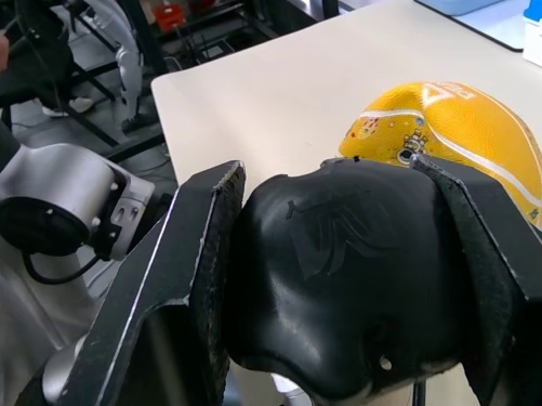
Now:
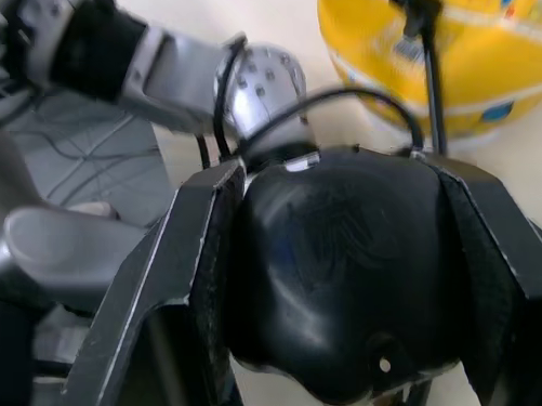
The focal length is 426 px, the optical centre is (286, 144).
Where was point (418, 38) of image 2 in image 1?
hidden
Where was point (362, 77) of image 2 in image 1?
hidden
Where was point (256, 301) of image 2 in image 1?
on the gripper
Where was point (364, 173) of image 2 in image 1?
on the gripper
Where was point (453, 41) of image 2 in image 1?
hidden
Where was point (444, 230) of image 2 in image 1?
on the gripper
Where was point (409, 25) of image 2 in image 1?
hidden
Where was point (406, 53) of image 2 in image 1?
hidden
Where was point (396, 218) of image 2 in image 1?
on the gripper
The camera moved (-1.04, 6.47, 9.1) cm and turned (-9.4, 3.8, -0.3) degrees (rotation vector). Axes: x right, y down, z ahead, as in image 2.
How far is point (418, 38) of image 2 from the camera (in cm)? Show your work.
Same point in image 1: hidden, so can't triangulate
Depth by eye ~ 27.0 cm
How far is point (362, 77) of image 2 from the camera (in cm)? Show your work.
Same point in image 1: hidden, so can't triangulate
Depth by eye ~ 28.2 cm
